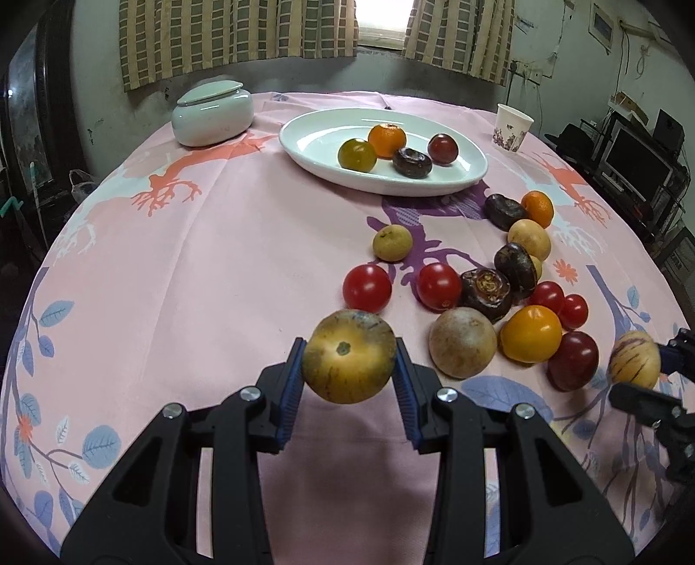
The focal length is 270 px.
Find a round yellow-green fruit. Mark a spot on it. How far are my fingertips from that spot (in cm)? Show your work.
Where the fingertips would meet: pixel (346, 345), depth ≈ 13.1 cm
Round yellow-green fruit: pixel (348, 356), depth ≈ 9.6 cm
Ahead = object depth - fingertip depth = 9.6 - 13.1 = -3.5 cm
Right of the fingertips ≈ 0.0 cm
Down from the fingertips ≈ -0.5 cm
Distance = sqrt(ahead^2 + right^2 + down^2) = sqrt((-3.5)^2 + 0.0^2 + (-0.5)^2) = 3.5 cm
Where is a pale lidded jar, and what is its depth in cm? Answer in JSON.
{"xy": [211, 113], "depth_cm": 29.2}
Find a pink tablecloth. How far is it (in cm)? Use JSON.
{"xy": [196, 270], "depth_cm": 17.5}
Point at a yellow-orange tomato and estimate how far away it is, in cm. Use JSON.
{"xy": [530, 333], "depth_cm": 13.0}
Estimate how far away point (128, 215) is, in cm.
21.0
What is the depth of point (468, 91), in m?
0.871
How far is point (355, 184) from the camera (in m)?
0.224
